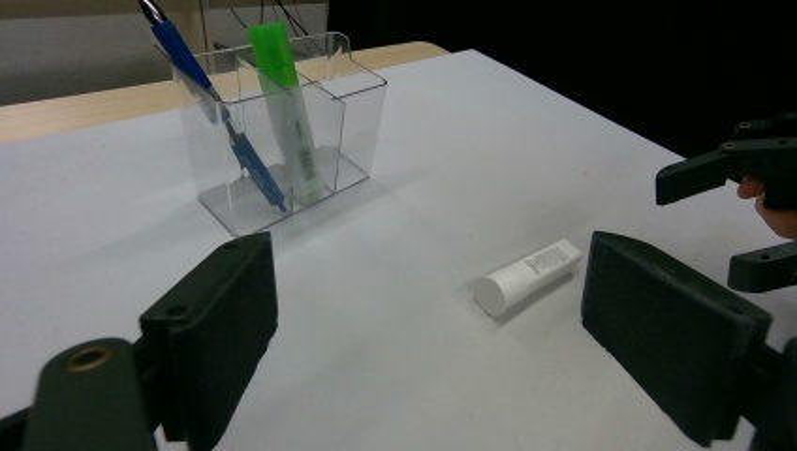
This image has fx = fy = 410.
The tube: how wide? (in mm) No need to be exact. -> Around 22 mm
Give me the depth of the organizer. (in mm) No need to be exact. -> Around 291 mm
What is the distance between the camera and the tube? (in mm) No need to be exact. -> Around 266 mm
